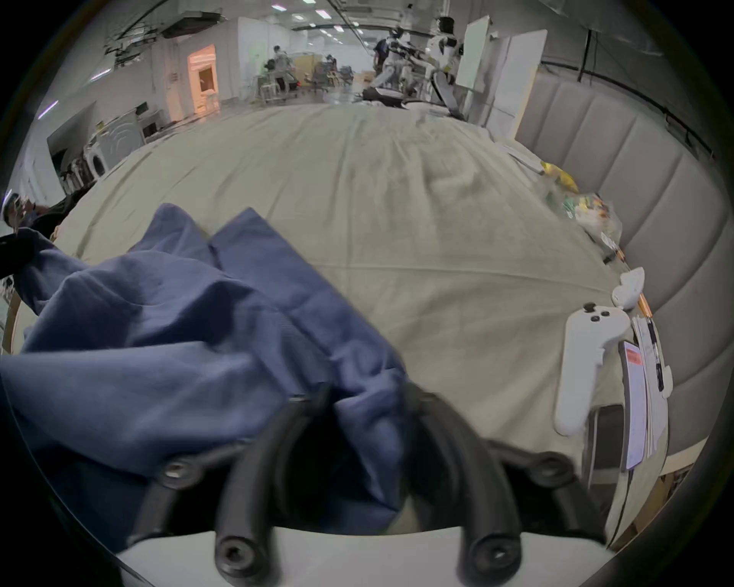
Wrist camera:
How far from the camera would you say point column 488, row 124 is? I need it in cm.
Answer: Roughly 206.9 cm.
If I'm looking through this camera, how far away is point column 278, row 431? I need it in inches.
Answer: 2.5 in from the camera.
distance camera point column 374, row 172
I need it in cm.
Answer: The depth is 23.7 cm.
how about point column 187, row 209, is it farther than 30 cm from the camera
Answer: no
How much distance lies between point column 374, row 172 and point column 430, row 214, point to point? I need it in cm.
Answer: Around 9.6 cm.
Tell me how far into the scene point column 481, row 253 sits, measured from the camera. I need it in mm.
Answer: Depth: 176 mm.
